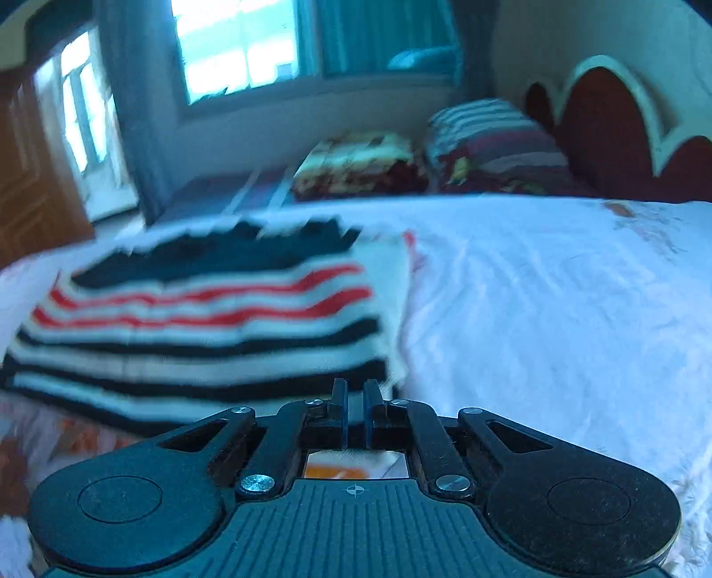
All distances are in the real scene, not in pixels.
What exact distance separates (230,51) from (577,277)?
209.0 cm

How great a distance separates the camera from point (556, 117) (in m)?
1.157

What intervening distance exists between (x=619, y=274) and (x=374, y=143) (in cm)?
119.1

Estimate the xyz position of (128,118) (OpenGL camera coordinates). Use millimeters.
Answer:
(-1220, 1025, -1248)

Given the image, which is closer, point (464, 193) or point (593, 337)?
point (593, 337)

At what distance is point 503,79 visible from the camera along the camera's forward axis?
1.334 meters

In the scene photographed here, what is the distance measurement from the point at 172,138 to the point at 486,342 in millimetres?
1988

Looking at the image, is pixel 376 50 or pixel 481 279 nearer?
pixel 481 279

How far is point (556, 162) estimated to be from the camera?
0.977 metres

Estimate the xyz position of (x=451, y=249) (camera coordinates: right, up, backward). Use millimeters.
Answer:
(97, 60, -321)

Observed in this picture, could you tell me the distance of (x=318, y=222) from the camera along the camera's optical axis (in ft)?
1.174

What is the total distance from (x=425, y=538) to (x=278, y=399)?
162mm

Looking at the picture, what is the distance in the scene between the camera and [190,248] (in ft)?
1.230

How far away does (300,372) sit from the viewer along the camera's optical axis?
0.202m

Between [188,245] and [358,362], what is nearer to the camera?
[358,362]

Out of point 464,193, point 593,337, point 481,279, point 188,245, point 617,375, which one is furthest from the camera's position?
point 464,193

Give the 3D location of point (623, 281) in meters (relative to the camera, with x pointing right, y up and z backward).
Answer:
(0.276, 0.028, -0.257)

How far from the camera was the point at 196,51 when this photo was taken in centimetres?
134.2

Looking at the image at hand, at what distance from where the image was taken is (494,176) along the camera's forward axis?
1.061 m

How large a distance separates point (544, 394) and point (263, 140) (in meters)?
1.805

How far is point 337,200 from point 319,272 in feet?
3.164

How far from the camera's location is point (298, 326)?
0.237m

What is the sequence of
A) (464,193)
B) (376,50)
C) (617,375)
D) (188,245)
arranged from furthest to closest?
(376,50) > (464,193) > (188,245) > (617,375)
